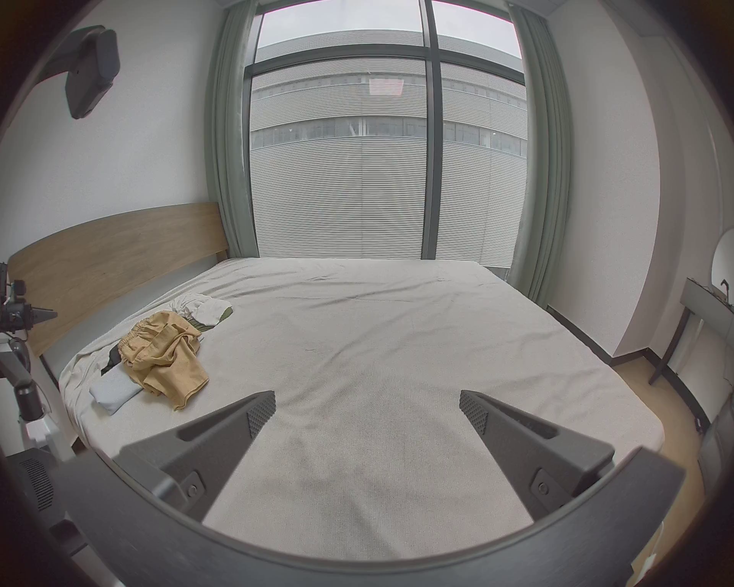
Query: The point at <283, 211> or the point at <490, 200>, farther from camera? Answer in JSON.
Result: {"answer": "point at <283, 211>"}
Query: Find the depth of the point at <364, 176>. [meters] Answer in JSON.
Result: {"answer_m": 1.29}
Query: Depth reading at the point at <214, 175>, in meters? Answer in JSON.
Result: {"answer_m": 1.15}
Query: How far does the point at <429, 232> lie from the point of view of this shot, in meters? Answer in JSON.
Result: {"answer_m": 1.34}
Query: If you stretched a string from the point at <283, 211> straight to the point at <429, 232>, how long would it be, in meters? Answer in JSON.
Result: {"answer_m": 1.11}
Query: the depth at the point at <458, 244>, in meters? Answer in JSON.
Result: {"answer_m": 1.37}
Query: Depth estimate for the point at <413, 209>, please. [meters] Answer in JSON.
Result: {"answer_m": 1.37}
